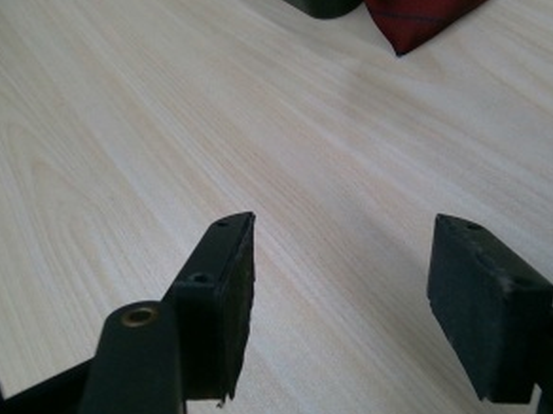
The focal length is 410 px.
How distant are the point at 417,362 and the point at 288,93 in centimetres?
12.9

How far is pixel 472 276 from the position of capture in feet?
0.253

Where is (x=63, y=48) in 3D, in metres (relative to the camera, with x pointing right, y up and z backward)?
(-0.135, 0.101, -0.271)

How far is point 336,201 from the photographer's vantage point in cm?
16.9

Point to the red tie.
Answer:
[421, 12]

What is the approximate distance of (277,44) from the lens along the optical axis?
208 mm

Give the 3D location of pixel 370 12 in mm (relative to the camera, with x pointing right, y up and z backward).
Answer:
(41, 84, -177)

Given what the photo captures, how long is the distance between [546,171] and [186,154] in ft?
0.509

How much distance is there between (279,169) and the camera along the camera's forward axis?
18.3 cm

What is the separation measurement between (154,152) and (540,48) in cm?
18.0

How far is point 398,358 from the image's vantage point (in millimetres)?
140

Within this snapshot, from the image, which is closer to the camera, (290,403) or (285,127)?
(290,403)

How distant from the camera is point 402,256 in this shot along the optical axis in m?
0.152

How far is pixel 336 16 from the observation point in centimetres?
20.0

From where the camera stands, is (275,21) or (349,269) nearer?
(349,269)

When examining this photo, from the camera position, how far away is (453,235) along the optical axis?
87mm

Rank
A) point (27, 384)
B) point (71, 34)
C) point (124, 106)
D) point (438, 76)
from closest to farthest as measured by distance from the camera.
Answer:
point (438, 76), point (27, 384), point (124, 106), point (71, 34)

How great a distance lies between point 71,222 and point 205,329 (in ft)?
0.563
